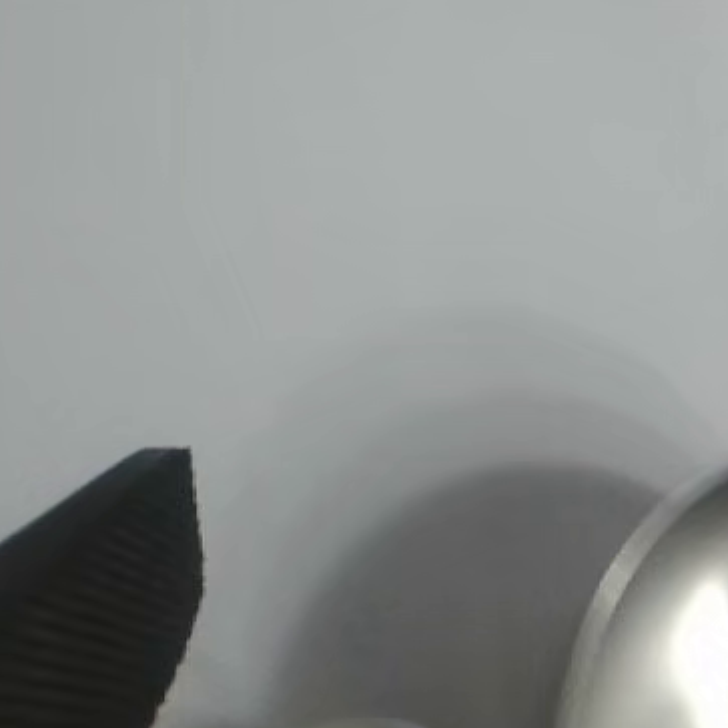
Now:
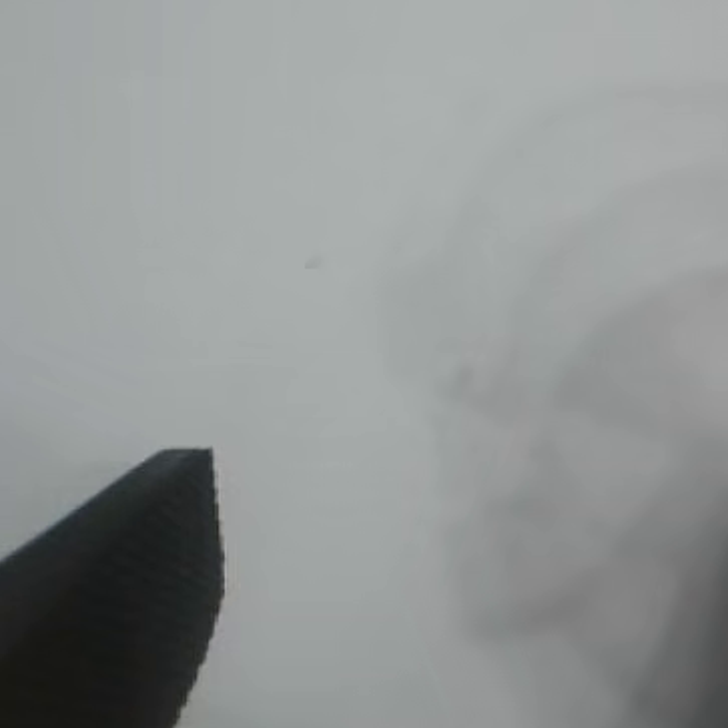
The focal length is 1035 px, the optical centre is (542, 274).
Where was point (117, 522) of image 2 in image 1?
on the gripper
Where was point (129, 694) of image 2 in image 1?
on the gripper
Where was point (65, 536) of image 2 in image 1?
on the gripper
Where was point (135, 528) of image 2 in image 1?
on the gripper
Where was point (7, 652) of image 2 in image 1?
on the gripper
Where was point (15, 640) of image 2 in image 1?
on the gripper
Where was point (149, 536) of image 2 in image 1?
on the gripper
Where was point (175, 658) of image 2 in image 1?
on the gripper
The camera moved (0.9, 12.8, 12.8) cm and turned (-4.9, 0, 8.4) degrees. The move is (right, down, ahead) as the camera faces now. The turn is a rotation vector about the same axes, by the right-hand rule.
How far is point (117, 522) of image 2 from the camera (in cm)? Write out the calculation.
In image 1: it moves with the camera, so can't triangulate
Estimated depth ≈ 9.9 cm
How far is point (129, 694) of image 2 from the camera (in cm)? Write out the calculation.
In image 1: it moves with the camera, so can't triangulate
Estimated depth ≈ 9.9 cm
